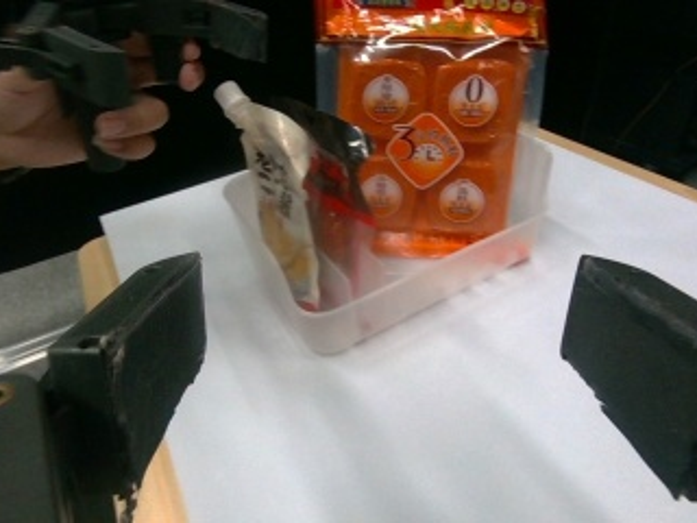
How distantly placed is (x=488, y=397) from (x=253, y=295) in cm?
20.7

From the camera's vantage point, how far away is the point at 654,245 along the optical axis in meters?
0.41

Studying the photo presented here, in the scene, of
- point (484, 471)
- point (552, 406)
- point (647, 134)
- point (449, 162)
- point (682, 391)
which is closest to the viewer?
point (682, 391)

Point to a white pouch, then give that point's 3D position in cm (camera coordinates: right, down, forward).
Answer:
(284,197), at (-4.3, -4.3, 31.4)

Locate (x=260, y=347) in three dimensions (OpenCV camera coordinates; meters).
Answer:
(-0.067, 0.065, 0.358)

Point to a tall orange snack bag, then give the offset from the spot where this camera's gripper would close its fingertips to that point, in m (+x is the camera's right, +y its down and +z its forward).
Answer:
(436, 120), offset (0.064, -0.118, 0.266)

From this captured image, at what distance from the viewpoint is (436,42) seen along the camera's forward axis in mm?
359

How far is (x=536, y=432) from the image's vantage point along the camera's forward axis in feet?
0.93

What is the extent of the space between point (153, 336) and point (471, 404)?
0.27 meters

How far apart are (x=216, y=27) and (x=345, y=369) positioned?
23.1 centimetres

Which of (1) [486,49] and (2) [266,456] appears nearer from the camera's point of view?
(2) [266,456]

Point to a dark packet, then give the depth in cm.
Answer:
[340,177], 30.0 cm

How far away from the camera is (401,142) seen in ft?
1.28

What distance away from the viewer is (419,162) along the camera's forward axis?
1.292 ft

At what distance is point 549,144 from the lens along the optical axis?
570 millimetres

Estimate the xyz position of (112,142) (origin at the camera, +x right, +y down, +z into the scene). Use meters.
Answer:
(-0.147, -0.074, 0.290)

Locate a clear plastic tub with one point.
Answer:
(388,295)

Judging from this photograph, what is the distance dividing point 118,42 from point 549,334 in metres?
0.34

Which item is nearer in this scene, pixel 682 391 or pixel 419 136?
pixel 682 391

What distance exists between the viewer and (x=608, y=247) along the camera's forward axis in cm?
41.2

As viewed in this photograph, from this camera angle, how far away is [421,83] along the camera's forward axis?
0.37m
